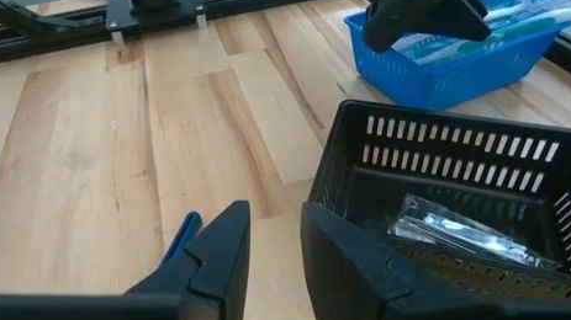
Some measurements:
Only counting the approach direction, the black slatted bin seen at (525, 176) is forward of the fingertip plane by 5.7 inches.
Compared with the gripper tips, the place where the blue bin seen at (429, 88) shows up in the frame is higher.
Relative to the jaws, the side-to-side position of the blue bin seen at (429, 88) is 5.3 inches right.
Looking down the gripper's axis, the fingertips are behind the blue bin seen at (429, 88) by 8.6 inches.
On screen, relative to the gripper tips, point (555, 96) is higher.
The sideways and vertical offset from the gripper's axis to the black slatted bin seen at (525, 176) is 6.9 inches right and 2.1 inches down.
